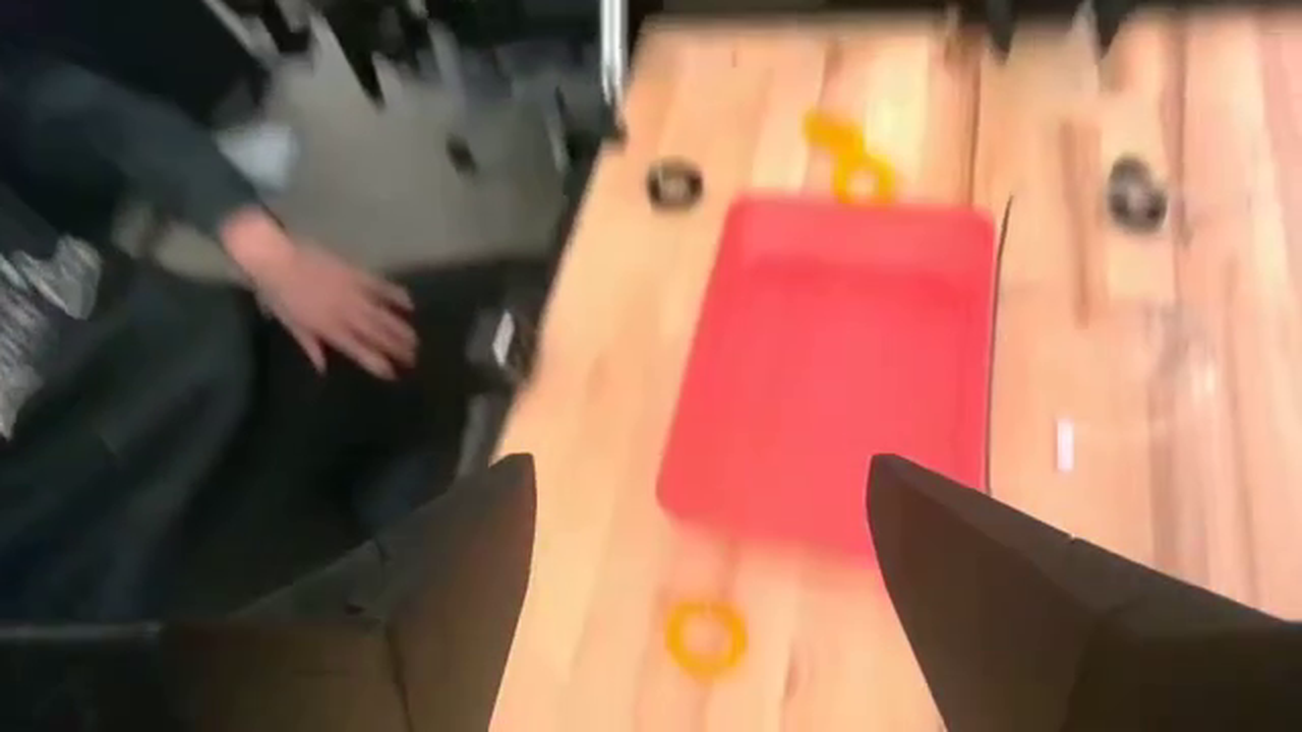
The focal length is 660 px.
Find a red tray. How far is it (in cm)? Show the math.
Pixel: (839, 367)
Edges: (817, 545), (838, 204)
Size in the image = √((838 − 817)² + (545 − 204)²) = 342 px
Real size ≈ 24.3 cm
Depth = focal length × real size / size in the image = 660 × 24.3 / 342 = 46.9 cm
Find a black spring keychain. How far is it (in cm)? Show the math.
Pixel: (676, 184)
Edges: (647, 184), (702, 184)
Size in the image = 702 − 647 = 55 px
Real size ≈ 5.0 cm
Depth = focal length × real size / size in the image = 660 × 5.0 / 55 = 60.0 cm
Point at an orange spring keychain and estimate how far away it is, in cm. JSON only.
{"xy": [835, 135], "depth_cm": 58.9}
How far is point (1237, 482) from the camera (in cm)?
40.3
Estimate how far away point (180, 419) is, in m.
0.58
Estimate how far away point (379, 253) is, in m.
1.80
